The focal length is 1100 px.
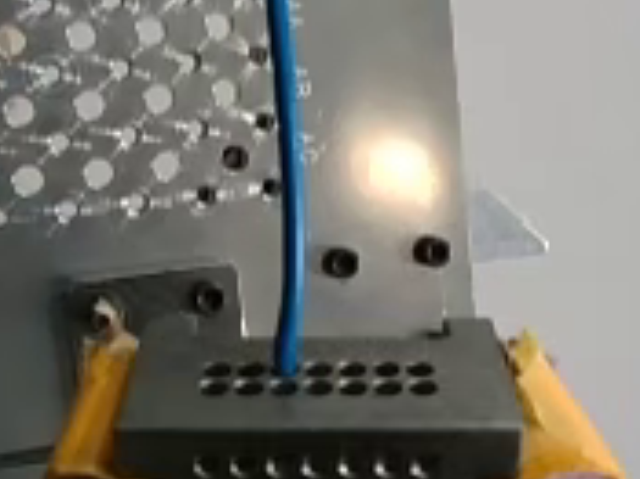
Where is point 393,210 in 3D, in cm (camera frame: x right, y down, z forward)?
(2.2, -0.9, 33.8)

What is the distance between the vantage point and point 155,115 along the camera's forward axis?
319 millimetres

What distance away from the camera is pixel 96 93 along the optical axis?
0.314 m

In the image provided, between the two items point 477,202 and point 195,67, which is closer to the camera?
point 195,67

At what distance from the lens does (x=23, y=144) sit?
0.311 metres

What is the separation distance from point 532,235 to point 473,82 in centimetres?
5.6

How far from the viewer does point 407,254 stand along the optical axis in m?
0.341

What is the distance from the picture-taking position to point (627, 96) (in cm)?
38.9

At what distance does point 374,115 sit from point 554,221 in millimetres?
92

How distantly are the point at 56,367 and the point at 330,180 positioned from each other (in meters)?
0.098

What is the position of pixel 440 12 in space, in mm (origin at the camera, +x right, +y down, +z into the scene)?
(37, -69, 336)

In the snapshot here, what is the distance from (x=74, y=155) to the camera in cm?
31.4

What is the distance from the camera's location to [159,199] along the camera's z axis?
1.054ft

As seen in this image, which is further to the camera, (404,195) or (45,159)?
(404,195)

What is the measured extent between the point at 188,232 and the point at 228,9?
0.218 ft

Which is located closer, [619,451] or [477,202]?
[477,202]

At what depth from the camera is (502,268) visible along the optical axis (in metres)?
0.387
